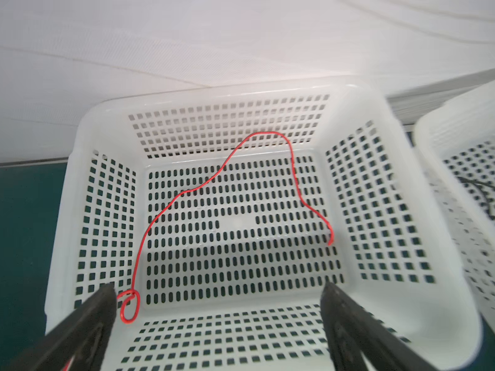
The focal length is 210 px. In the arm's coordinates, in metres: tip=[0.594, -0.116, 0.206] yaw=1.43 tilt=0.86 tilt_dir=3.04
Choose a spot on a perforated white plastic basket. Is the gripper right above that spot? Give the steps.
Perforated white plastic basket: at (238, 263)
Going straight down, the gripper lands at: (221, 280)
Offset right in the image ≈ 0.023 m
Offset up in the image ≈ 0.018 m
Image right, in the arm's axes = (cos(yaw), sin(yaw)) = (cos(1.43), sin(1.43)) = (0.140, 0.990)
Image up, in the arm's axes = (-sin(yaw), cos(yaw)) = (-0.990, 0.140)
Move = offset right × image right + offset up × image up = 0.023 × (0.140, 0.990) + 0.018 × (-0.990, 0.140) = (-0.015, 0.025) m
Target = tip + move = (0.594, -0.116) + (-0.015, 0.025) = (0.579, -0.091) m
Distance to move = √((-0.015)² + 0.025²) = 0.029 m
Lined up (within 0.02 m)? 0.029 ≥ 0.02, so no
